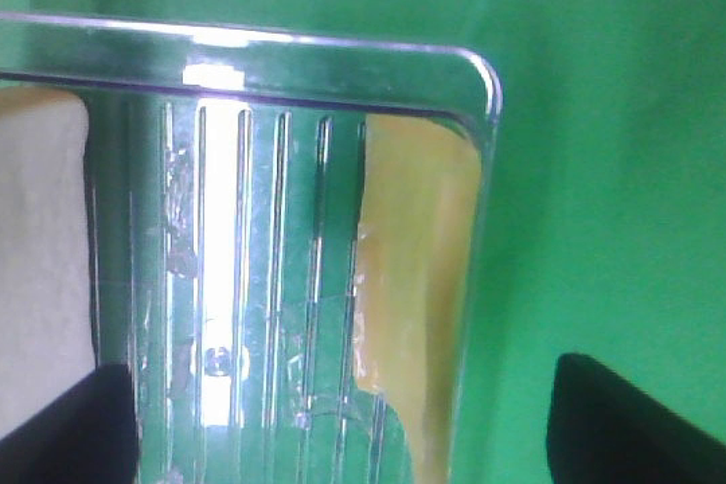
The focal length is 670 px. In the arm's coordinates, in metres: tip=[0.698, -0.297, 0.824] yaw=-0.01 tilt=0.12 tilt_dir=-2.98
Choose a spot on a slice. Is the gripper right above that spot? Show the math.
Slice: pixel (421, 190)
Spot straight below the gripper: (361, 250)
Offset right in the picture ≈ 0.015 m
Offset up in the picture ≈ 0.023 m
Picture right, in the arm's axes = (cos(yaw), sin(yaw)) = (cos(-0.01), sin(-0.01)) = (1.000, -0.010)
Picture up, in the arm's axes = (-sin(yaw), cos(yaw)) = (0.010, 1.000)
Move = offset right × picture right + offset up × picture up = 0.015 × (1.000, -0.010) + 0.023 × (0.010, 1.000) = (0.015, 0.023) m
Target = tip + move = (0.698, -0.297) + (0.015, 0.023) = (0.713, -0.274) m
Length of the move = √(0.015² + 0.023²) = 0.027 m
Lined up (within 0.02 m)? 0.027 ≥ 0.02, so no
